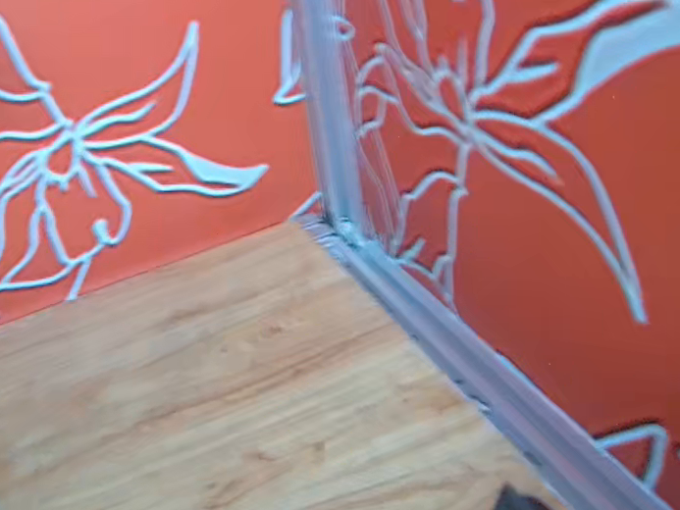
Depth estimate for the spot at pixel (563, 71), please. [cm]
39.1 centimetres
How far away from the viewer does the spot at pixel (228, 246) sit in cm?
66.7 centimetres
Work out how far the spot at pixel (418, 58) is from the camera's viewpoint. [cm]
51.4 centimetres
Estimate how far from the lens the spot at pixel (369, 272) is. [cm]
61.7 centimetres
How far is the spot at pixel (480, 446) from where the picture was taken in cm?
45.1 centimetres
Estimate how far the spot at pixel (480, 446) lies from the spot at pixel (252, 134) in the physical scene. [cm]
36.8 centimetres
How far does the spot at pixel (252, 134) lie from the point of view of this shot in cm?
68.8 centimetres
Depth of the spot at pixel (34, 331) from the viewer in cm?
57.8 centimetres
